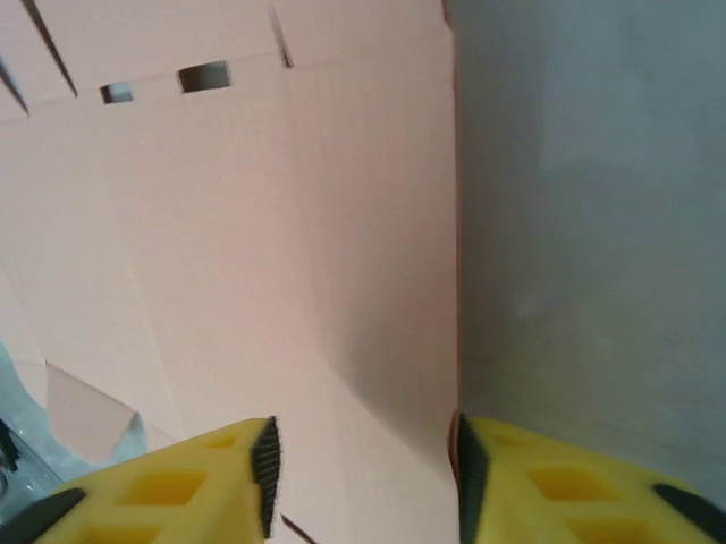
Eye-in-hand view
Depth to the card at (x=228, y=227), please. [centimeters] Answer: 12.4 cm
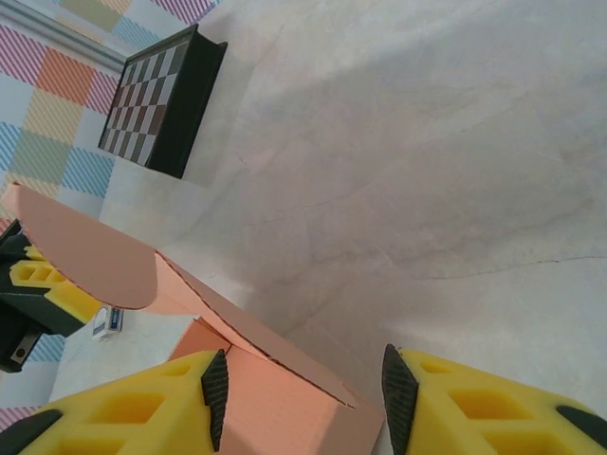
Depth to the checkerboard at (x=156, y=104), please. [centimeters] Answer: 47.8 cm
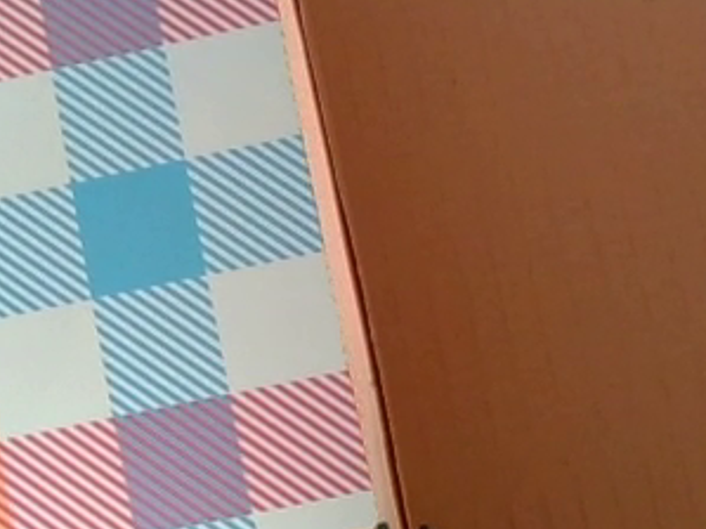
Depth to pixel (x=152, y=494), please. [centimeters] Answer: 67.9 cm
